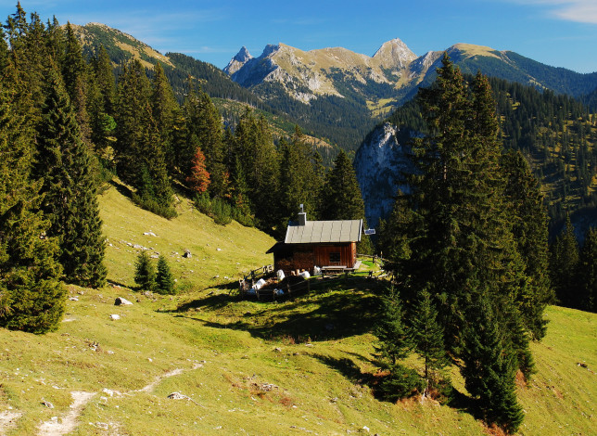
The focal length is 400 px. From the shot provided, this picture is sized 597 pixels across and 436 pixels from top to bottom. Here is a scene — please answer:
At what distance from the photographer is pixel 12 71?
5097 cm

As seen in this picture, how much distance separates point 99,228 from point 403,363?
25754 millimetres

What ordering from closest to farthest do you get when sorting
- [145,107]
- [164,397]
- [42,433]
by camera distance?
[42,433]
[164,397]
[145,107]

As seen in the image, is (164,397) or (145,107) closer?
(164,397)

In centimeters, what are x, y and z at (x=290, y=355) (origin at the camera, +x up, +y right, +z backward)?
(-810, -46, -2355)

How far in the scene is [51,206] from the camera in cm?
3133

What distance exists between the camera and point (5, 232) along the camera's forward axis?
18.9m

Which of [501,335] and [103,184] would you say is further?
[103,184]

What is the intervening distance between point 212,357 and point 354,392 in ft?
26.5

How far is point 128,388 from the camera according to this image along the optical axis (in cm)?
1562

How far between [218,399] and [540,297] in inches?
1496

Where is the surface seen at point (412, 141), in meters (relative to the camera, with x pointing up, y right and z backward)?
(5.18, 7.69, -27.08)

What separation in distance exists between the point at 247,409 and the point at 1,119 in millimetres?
18803

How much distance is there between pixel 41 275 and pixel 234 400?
1114 cm

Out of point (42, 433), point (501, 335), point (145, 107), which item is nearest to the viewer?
point (42, 433)

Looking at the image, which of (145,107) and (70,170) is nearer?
(70,170)

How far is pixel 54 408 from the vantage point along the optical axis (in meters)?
11.9

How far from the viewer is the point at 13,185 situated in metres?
19.7

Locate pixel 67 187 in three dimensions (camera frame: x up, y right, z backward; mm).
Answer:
(2392, -18367, -31766)

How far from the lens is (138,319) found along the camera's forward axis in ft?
87.6

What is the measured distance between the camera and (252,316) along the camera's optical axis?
1281 inches

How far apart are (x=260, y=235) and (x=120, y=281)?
129ft

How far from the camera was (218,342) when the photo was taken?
25.8 meters
